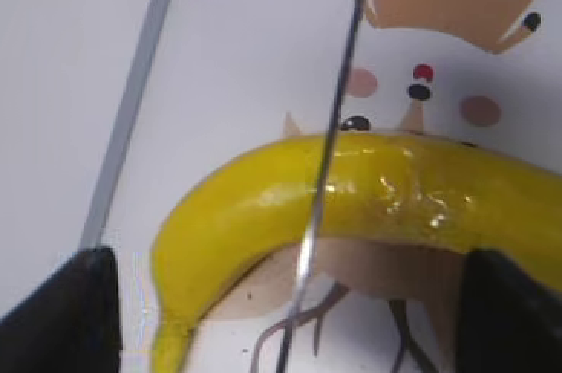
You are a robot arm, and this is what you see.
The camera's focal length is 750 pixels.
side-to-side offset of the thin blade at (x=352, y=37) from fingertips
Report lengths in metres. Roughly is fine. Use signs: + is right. 0.03
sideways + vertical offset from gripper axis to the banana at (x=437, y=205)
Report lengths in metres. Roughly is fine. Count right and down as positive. 0.05, 0.04
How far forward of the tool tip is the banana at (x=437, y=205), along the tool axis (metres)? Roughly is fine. 0.11
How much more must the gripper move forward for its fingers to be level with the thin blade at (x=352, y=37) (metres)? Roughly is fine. 0.17
